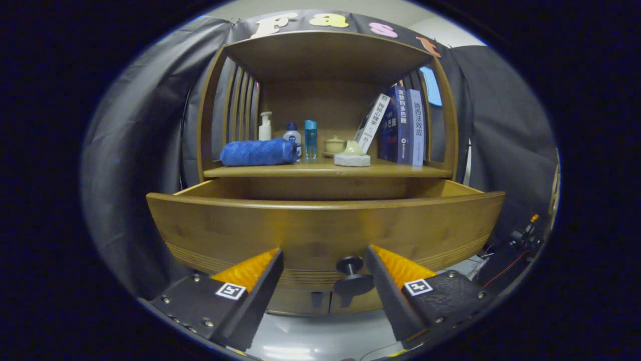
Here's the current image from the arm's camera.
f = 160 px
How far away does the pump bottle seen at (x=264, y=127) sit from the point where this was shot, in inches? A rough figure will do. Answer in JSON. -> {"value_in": 19}
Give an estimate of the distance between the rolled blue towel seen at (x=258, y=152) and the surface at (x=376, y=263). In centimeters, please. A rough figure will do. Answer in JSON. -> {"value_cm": 30}
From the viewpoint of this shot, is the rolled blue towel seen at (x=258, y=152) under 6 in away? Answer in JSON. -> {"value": false}
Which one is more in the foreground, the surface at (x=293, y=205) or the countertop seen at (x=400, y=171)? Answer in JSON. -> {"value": "surface at (x=293, y=205)"}
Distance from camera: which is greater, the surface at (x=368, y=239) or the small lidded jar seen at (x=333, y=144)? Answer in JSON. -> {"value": "small lidded jar seen at (x=333, y=144)"}
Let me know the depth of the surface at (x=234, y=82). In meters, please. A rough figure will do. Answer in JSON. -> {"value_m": 0.30}
